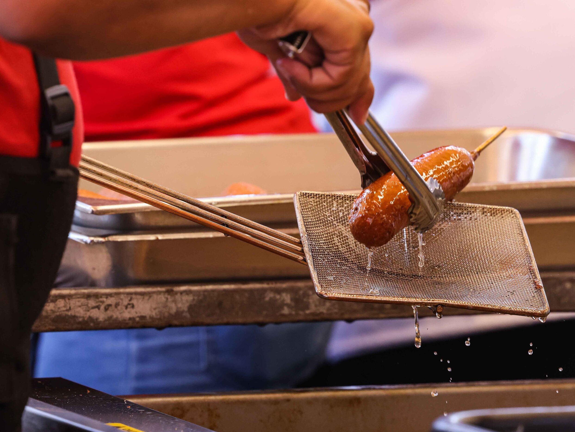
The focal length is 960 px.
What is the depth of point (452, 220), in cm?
117.9
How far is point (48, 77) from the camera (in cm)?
81.2
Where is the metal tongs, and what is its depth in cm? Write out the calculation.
Location: (384, 154)
Endpoints: (280, 38), (435, 220)
Apparent span = √((435 − 280)² + (220 − 38)²) = 239 px
Actual span ≈ 24.6 cm
Distance = focal length × actual span / apparent span = 960 × 24.6 / 239 = 98.8 cm
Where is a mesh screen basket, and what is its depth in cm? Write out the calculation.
Location: (446, 270)
Endpoints: (302, 241), (538, 274)
Apparent span = √((538 − 302)² + (274 − 241)²) = 238 px
Actual span ≈ 27.7 cm
Distance = focal length × actual span / apparent span = 960 × 27.7 / 238 = 111.7 cm
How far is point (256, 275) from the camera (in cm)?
125.2
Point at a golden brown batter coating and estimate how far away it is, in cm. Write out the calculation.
Location: (396, 199)
Endpoints: (351, 231), (468, 152)
Apparent span = √((468 − 351)² + (231 − 152)²) = 141 px
Actual span ≈ 15.5 cm
Distance = focal length × actual span / apparent span = 960 × 15.5 / 141 = 105.5 cm
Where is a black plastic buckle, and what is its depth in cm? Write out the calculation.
Location: (60, 111)
Endpoints: (57, 85), (62, 139)
Apparent span = √((62 − 57)² + (139 − 85)²) = 54 px
Actual span ≈ 4.6 cm
Distance = focal length × actual span / apparent span = 960 × 4.6 / 54 = 81.8 cm
